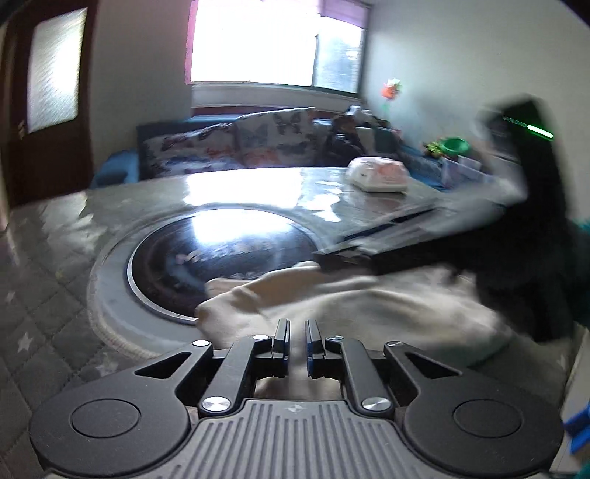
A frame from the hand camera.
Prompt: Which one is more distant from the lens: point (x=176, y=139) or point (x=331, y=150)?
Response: Point (x=331, y=150).

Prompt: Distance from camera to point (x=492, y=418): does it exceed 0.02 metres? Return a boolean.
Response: True

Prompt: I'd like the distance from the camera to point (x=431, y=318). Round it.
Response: 0.18 metres.

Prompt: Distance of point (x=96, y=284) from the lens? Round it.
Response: 0.24 metres.

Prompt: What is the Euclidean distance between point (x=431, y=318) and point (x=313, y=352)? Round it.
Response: 0.12 metres.

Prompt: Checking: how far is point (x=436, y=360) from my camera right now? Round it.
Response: 0.08 metres.

